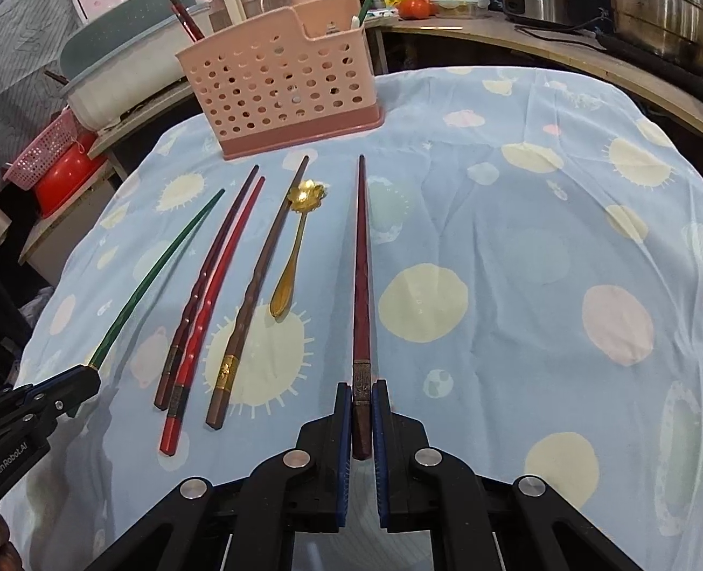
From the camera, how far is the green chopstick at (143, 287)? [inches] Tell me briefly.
9.0 in, roughly.
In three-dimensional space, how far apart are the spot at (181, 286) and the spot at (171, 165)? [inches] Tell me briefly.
Just about 10.4 in.
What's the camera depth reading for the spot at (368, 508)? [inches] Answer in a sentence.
I'd say 4.3 in.
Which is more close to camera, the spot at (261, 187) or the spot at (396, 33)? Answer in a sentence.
The spot at (261, 187) is nearer the lens.
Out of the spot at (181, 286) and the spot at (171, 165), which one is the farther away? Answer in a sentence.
The spot at (171, 165) is the more distant one.
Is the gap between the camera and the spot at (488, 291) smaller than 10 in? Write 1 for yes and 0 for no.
1
